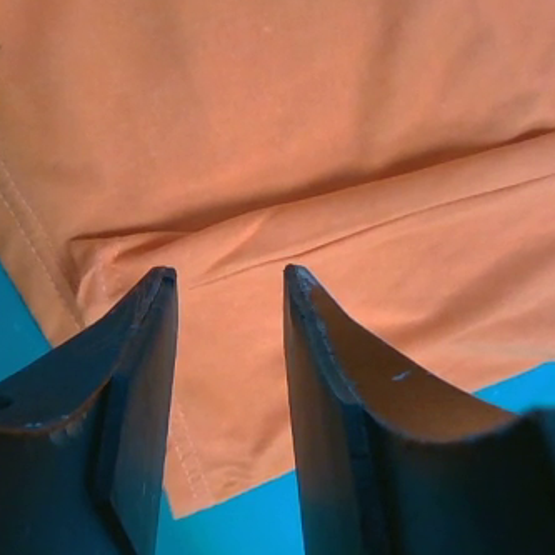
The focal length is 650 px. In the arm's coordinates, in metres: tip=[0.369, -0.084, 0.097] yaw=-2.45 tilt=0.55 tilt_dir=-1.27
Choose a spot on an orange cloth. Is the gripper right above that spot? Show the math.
Orange cloth: at (412, 49)
Where the gripper would land: (179, 177)
Error right in the image ≈ 0.081 m
Error up in the image ≈ 0.040 m
Image right, in the arm's axes = (cos(yaw), sin(yaw)) = (cos(-2.45), sin(-2.45)) = (-0.770, -0.638)
Image up, in the arm's axes = (-sin(yaw), cos(yaw)) = (0.638, -0.770)
Move = error right × image right + error up × image up = 0.081 × (-0.770, -0.638) + 0.040 × (0.638, -0.770) = (-0.037, -0.082) m
Target = tip + move = (0.369, -0.084) + (-0.037, -0.082) = (0.332, -0.166) m
Length of the move = √((-0.037)² + (-0.082)²) = 0.090 m
Lined up (within 0.02 m)? 0.090 ≥ 0.02, so no
